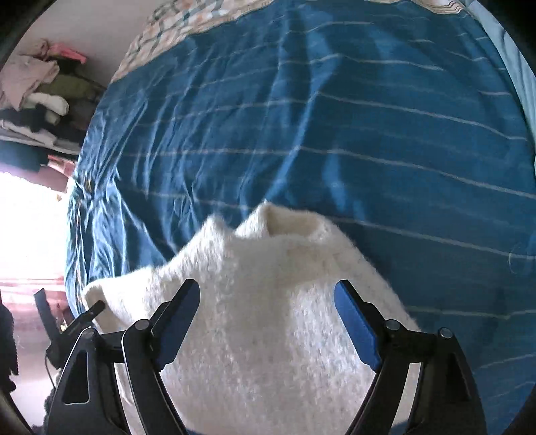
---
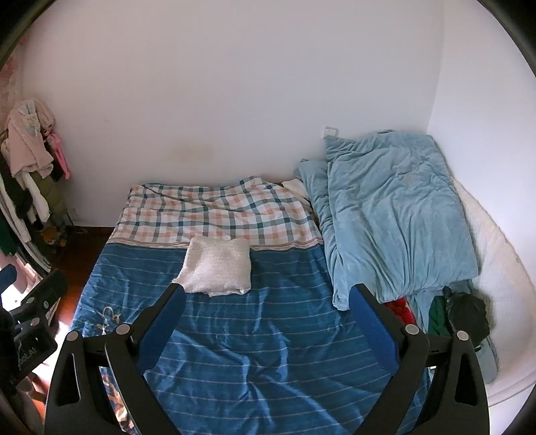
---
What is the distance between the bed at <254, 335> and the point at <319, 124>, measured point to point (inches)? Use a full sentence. Measured in 3D, the distance from the bed at <254, 335> to the point at <319, 124> is 42.3 inches.
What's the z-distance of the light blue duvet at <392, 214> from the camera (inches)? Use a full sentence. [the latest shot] Judging by eye, the light blue duvet at <392, 214> is 31.1 inches from the camera.
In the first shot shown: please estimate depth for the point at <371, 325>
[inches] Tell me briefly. The point at <371, 325> sits 2.8 inches from the camera.
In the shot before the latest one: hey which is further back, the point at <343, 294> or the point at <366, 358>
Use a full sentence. Of the point at <343, 294> and the point at <366, 358>, the camera is farther from the point at <343, 294>.
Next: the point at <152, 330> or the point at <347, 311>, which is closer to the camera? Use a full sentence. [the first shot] Of the point at <152, 330> and the point at <347, 311>, the shallower in depth is the point at <152, 330>.
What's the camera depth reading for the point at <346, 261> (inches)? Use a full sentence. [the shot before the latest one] The point at <346, 261> appears at a camera distance of 6.0 inches.
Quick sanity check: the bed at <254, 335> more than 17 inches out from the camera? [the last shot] Yep.
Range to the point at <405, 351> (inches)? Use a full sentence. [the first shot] The estimated depth of the point at <405, 351> from the camera is 2.1 inches.
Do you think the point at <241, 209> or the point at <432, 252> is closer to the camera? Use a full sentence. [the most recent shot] Comparing how far the point at <241, 209> and the point at <432, 252> are from the camera, the nearer is the point at <432, 252>.
